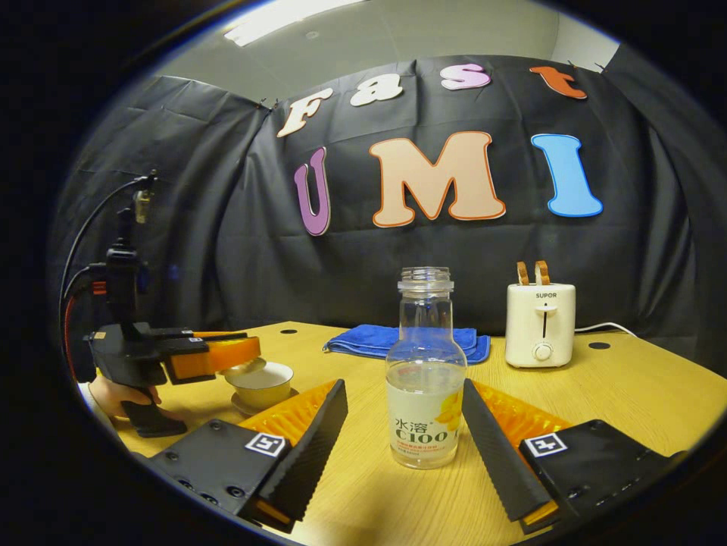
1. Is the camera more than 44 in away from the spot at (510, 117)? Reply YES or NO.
NO
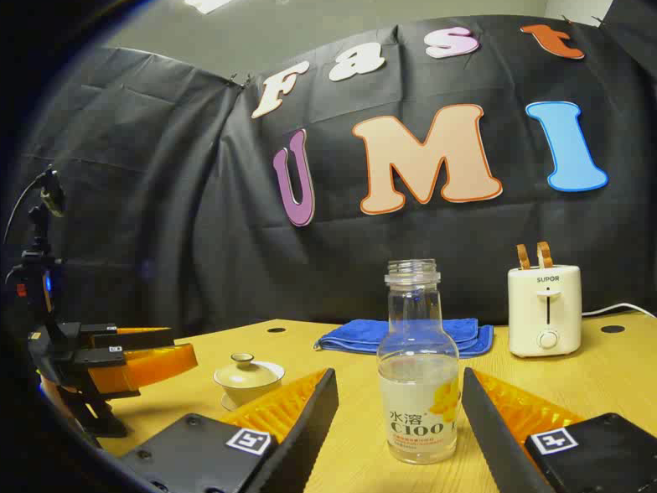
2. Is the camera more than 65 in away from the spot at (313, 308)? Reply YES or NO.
NO
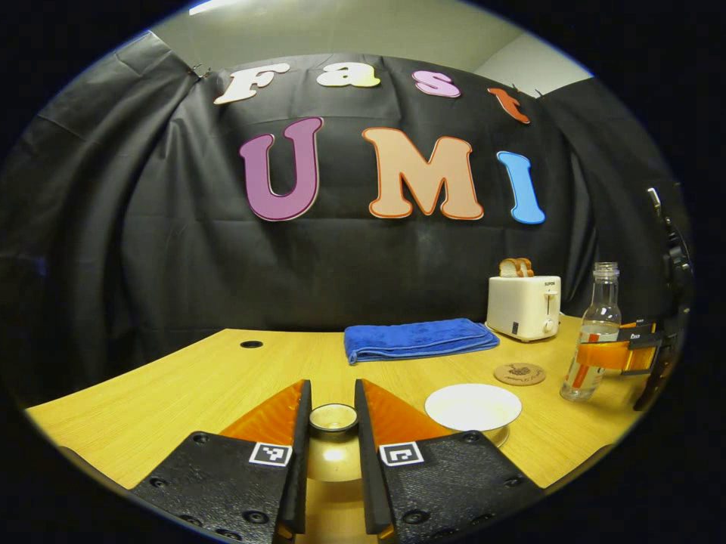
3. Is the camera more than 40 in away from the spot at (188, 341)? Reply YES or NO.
NO
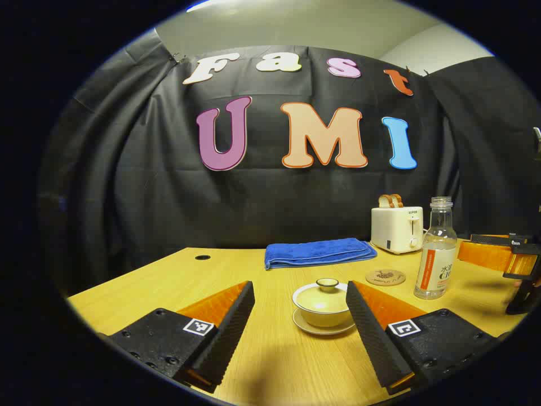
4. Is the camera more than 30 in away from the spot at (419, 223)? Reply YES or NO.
NO
